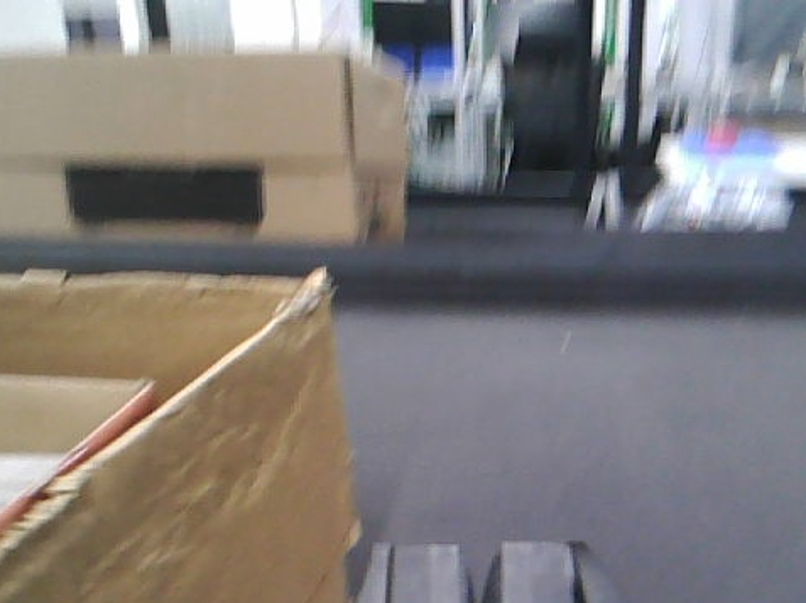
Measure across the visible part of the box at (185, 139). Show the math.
True size ≈ 22.3 cm
Edge pixels: (185, 54), (185, 235)
Size in pixels = 235 − 54 = 181 px
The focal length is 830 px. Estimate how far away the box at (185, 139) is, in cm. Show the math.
Depth = focal length × true size ÷ size in pixels = 830 × 22.3 ÷ 181 = 102.3 cm
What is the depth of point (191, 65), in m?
0.96
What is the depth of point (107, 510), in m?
0.23
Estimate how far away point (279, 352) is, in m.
0.35
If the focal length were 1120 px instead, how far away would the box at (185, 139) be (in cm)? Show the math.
Depth = focal length × true size ÷ size in pixels = 1120 × 22.3 ÷ 181 = 138.0 cm
